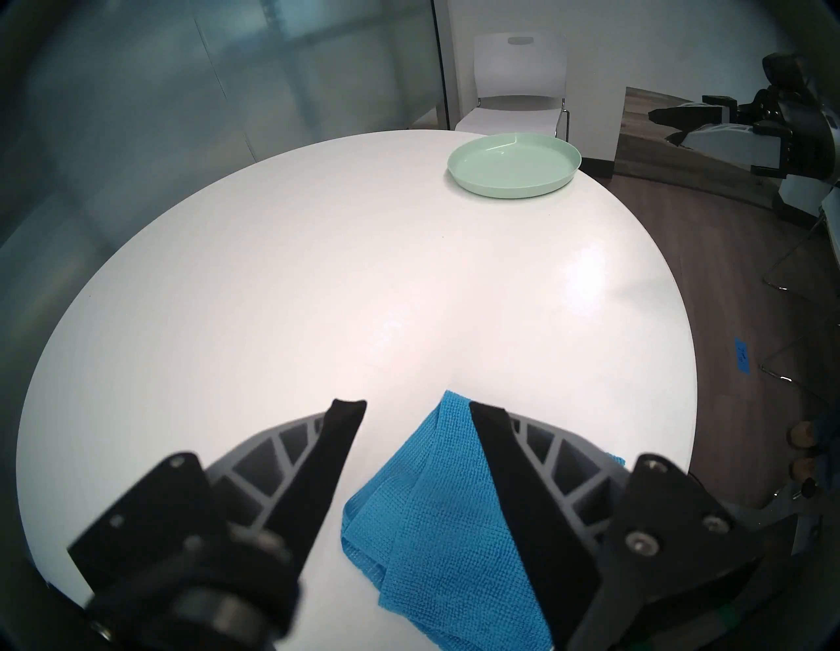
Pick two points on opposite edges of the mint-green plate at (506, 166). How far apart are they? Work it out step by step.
Real size ≈ 18.3 cm
Opposite edges: (448, 169), (580, 161)
Size in the image = √((580 - 448)² + (169 - 161)²) = 132 px
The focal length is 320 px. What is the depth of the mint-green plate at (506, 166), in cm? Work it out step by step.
Depth = focal length × real size / size in the image = 320 × 18.3 / 132 = 44.4 cm
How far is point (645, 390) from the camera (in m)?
0.21
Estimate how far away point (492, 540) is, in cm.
15.5
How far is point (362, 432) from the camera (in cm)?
23.0
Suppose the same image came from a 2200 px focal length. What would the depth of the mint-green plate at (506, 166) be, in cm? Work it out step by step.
Depth = focal length × real size / size in the image = 2200 × 18.3 / 132 = 305.0 cm
